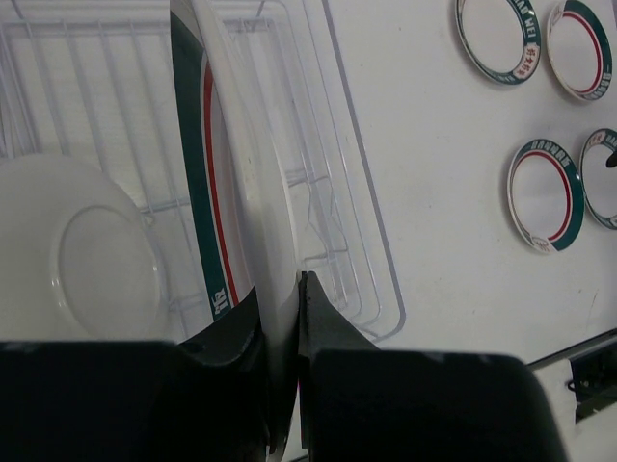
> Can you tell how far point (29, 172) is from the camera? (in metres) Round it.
roughly 0.25 m
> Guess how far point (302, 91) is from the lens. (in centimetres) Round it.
roughly 48 cm
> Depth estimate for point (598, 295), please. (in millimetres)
roughly 710 mm
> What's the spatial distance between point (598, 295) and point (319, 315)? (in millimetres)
roughly 831 mm
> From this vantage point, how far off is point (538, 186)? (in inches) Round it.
roughly 26 in
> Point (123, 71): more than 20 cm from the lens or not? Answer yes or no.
yes
